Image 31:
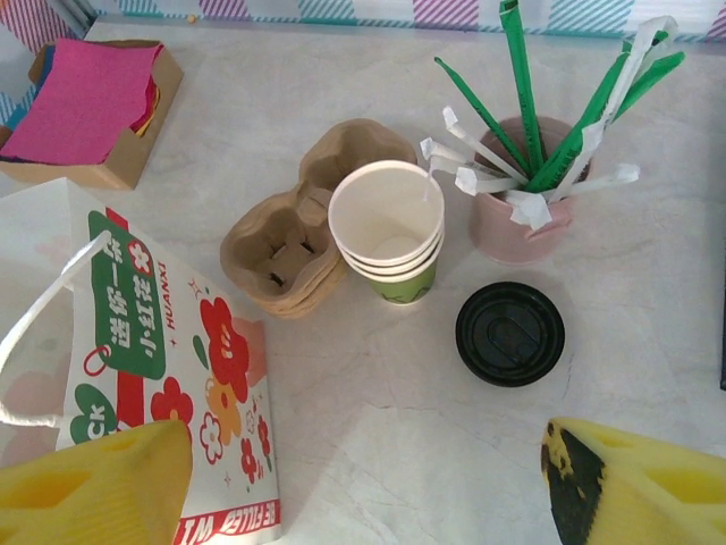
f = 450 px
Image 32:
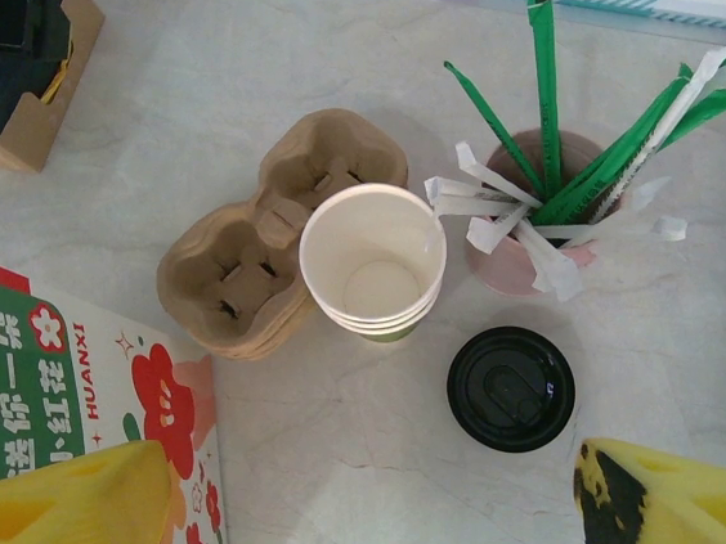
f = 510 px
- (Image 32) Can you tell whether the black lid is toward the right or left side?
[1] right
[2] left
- 1
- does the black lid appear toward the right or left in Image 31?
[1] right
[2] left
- 1
